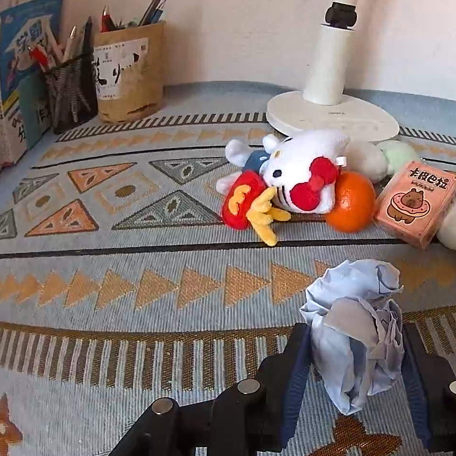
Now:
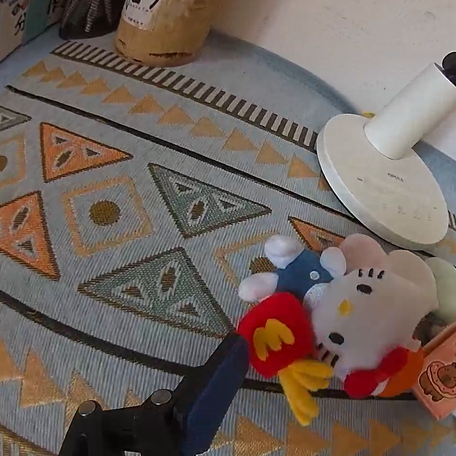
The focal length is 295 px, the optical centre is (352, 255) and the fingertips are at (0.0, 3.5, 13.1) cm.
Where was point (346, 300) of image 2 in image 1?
[278, 150]
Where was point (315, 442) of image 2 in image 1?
[300, 279]
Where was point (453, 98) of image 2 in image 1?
[347, 38]
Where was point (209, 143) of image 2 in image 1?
[187, 141]
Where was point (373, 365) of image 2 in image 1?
[308, 178]
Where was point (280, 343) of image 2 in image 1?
[243, 195]
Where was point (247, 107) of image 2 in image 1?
[209, 116]
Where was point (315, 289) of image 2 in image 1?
[264, 164]
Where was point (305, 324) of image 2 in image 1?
[258, 179]
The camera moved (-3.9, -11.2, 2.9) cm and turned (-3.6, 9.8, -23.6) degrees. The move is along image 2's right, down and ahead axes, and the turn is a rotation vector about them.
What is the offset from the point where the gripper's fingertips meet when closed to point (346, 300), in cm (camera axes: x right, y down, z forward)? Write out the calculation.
Match in image 1: (278, 150)
Lens distortion: small
Without the rotation = (278, 150) rotated by (3.6, -9.8, 23.6) degrees = (277, 90)
Shift in y = 90 - 300 = -210 px
Pixels from centre = 90 - 255 = -165 px
Depth = (focal length × move down - pixels from centre × move ahead) / shift = (295 × (-11.2) - (-165) × 2.9) / (-210) = (-3304 - (-478.5)) / (-210) = -2825.5 / (-210) = 13.5 cm
Right of the camera = (x - centre x) × depth / focal length = (346 - 352) × 13.5 / 295 = -0.3 cm
Down from the camera = (y - centre y) × depth / focal length = (300 - 255) × 13.5 / 295 = 2.1 cm
From the fingertips = (right, down, depth) - fingertips = (-0.3, 2.1, 13.5) - (0.0, 3.5, 13.1) = (-0.3, -1.4, 0.4) cm
Between the fingers? maybe
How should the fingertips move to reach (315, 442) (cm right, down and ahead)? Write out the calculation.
Match in image 1: (300, 279)
Lens distortion: too large to triangulate
Depth by eye ≈ 13.0 cm
Right of the camera ≈ -1.9 cm
Down from the camera ≈ 9.7 cm
From the fingertips = (right, down, depth) - fingertips = (-1.9, 9.7, 13.0) - (0.0, 3.5, 13.1) = (-1.9, 6.2, -0.1) cm
Between the fingers? no
